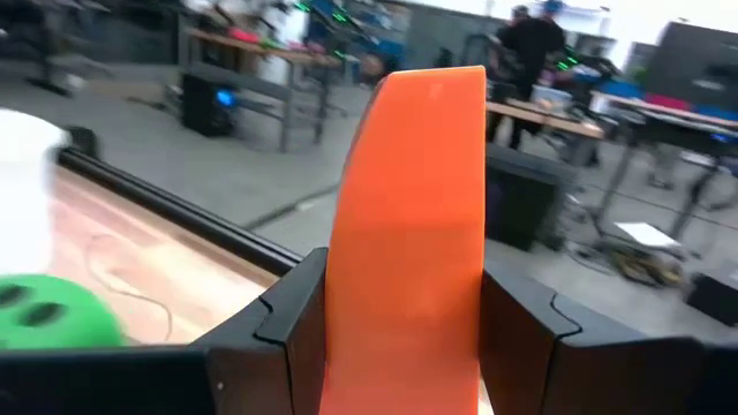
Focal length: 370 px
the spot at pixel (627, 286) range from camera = 7 feet
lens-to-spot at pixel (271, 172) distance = 9 feet
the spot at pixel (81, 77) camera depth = 12 feet
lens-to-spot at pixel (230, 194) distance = 8 feet
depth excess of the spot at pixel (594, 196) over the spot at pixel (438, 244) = 10 feet
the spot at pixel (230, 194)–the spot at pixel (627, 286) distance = 8 feet
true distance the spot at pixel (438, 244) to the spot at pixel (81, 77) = 16 feet
